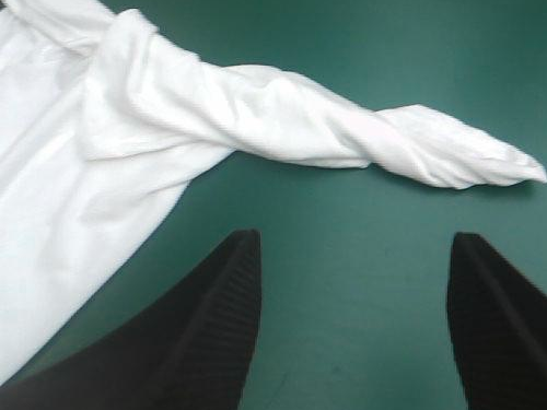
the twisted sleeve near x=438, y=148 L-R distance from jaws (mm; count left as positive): -68
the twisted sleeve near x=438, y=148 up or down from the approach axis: down
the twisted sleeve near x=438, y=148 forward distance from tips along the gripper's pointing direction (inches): 11.4
